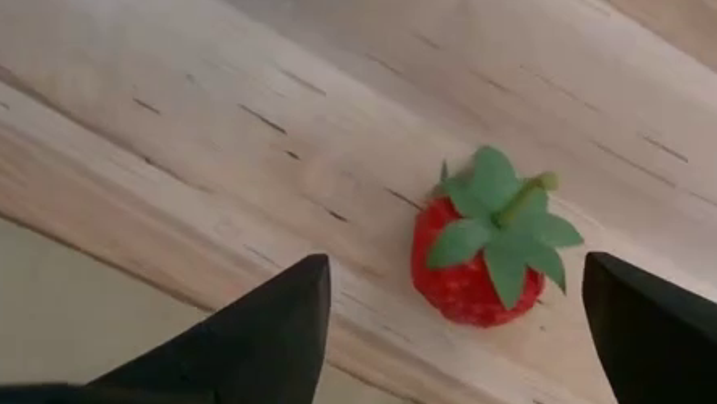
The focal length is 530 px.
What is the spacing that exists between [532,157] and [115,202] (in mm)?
115

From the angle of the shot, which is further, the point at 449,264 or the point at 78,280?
the point at 78,280

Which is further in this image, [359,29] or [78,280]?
[78,280]

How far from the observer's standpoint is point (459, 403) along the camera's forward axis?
0.514ft

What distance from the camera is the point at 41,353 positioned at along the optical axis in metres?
0.170

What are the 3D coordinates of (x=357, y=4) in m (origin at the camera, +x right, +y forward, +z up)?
(0.000, 0.130, 0.050)

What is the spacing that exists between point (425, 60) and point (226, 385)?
0.311 ft

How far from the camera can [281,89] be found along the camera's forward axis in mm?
138

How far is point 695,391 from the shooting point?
0.066m

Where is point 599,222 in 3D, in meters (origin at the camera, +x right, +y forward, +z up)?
(0.066, 0.136, -0.006)

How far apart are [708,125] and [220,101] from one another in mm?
127

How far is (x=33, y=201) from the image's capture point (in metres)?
0.156

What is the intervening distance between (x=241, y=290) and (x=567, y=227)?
92mm

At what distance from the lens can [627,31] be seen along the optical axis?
12.2cm

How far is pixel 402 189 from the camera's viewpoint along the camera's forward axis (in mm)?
141

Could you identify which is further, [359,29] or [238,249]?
[238,249]

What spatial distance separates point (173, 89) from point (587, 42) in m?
0.107

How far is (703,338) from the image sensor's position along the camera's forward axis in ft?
0.212

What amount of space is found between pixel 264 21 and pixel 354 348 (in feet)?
0.308

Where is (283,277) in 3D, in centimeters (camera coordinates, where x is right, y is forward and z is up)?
(-1.3, 9.6, -1.3)

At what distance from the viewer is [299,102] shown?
139 millimetres
